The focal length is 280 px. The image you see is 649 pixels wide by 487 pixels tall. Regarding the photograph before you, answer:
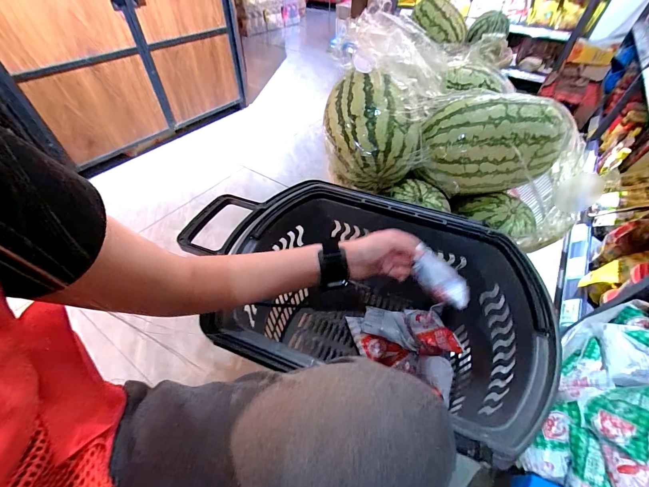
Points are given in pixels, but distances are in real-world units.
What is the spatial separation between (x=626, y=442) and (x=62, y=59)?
1619 millimetres

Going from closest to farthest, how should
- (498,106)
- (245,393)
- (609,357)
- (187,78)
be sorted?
1. (245,393)
2. (609,357)
3. (498,106)
4. (187,78)

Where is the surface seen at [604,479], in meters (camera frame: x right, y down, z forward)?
(0.368, 0.310, 0.371)

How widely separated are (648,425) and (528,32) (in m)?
2.37

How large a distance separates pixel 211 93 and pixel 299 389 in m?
1.59

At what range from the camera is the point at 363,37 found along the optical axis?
597mm

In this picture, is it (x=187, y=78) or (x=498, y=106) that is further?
(x=187, y=78)

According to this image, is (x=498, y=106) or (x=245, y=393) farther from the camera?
(x=498, y=106)

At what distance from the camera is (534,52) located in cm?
192.2

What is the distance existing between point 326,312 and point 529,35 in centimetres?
232.7

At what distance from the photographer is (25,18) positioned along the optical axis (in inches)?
32.57

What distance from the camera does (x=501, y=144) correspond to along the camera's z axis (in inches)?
24.06

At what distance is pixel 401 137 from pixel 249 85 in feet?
5.26

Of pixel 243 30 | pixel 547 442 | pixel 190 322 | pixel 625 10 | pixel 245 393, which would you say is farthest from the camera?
pixel 243 30

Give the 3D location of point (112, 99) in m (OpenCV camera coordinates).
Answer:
(-0.829, -0.564, 1.105)

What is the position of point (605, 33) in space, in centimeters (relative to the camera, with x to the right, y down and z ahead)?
(185.9, -138.8, 186.9)

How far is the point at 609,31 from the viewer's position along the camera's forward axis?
6.095ft

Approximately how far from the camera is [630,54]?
1.53 m

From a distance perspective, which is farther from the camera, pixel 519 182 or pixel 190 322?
pixel 190 322

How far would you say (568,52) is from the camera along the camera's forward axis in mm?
1816

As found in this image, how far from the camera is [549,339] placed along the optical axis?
38.8cm

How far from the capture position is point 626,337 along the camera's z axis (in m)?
0.48

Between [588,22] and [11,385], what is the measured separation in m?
2.75
